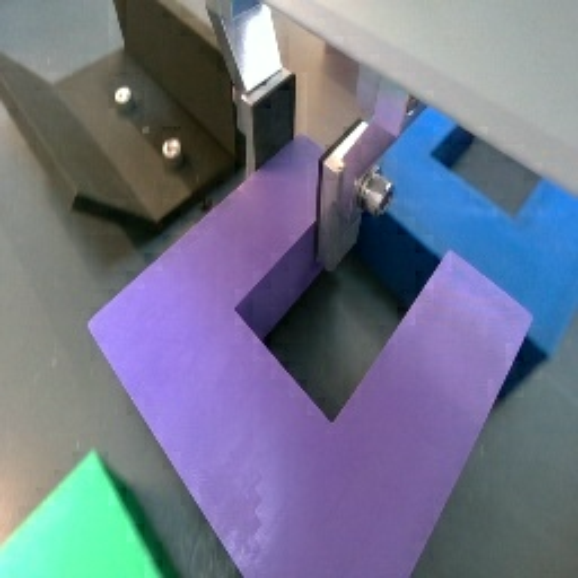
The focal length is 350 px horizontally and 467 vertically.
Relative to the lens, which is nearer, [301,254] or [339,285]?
[301,254]

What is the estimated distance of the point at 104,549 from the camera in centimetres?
8.8

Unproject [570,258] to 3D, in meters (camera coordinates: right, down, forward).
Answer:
(0.109, -0.009, 0.132)

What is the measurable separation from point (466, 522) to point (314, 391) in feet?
0.20

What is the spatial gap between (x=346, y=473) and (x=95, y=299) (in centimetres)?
12.3

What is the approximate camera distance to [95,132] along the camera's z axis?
0.20 meters

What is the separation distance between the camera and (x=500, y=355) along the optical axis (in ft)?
0.37

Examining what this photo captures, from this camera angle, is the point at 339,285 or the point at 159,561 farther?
the point at 339,285

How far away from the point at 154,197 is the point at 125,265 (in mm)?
30

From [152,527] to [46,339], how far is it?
7.8 cm

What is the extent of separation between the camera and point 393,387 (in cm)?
10.8

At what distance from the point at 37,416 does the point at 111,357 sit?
4.9 cm

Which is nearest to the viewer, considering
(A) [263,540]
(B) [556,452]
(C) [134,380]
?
(A) [263,540]

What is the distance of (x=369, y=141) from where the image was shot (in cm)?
12.2

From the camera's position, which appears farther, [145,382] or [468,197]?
[468,197]

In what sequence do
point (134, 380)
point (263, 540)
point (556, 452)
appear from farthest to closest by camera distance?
point (556, 452), point (134, 380), point (263, 540)

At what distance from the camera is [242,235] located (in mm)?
135

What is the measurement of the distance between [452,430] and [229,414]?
0.214 feet

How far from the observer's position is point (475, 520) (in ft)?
0.39

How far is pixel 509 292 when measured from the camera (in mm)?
125

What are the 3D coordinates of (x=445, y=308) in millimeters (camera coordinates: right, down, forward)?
(56, 5, 121)

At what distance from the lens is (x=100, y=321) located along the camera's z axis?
119 millimetres

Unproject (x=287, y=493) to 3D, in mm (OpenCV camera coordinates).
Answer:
(1, 41, 94)
